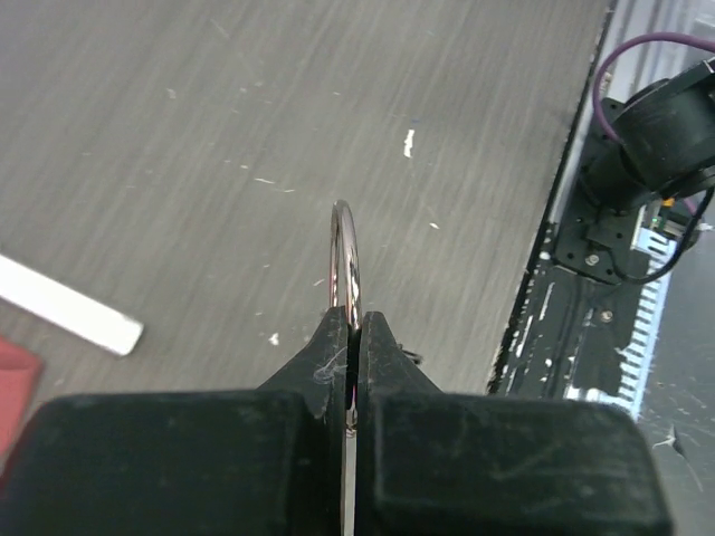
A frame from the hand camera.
Q: Could you tell me how far apart the spot at pixel (505, 513) and the spot at pixel (269, 284) really are? [m] Number only.
A: 0.381
Q: From the camera, how far is the spot at pixel (505, 513)? [m] Number only.
A: 0.030
Q: So is the spot at pixel (381, 145) further from the camera than 0.8 m, would you say?
A: Nope
Q: Let me check the distance from the spot at pixel (381, 145) to the spot at pixel (493, 134). [m] Number only.
A: 0.119
Q: How far would I have to move to get from the spot at pixel (649, 117) to the spot at pixel (379, 183) in a straight line? [m] Number only.
A: 0.226
Q: Find the depth of the spot at pixel (379, 183). [m] Number only.
A: 0.432
